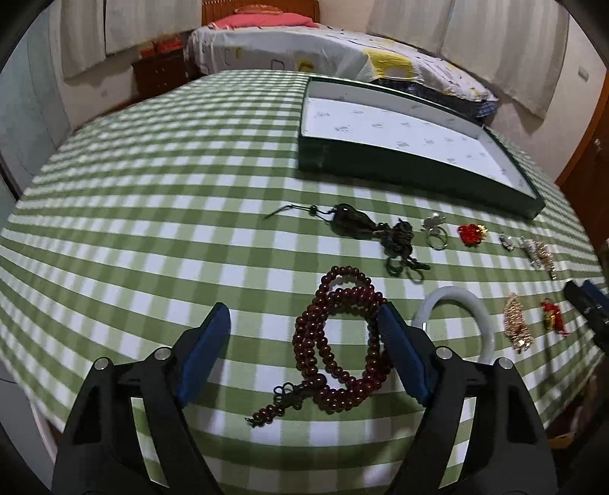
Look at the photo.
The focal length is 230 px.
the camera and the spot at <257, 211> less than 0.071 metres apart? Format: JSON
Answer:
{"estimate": false}
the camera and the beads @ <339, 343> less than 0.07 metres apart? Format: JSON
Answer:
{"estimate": false}
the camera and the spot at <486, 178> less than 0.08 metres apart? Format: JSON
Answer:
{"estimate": false}
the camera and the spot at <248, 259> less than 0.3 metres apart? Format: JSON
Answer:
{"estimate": true}
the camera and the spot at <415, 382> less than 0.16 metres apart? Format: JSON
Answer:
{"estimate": true}
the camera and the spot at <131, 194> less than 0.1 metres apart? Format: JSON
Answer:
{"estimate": false}
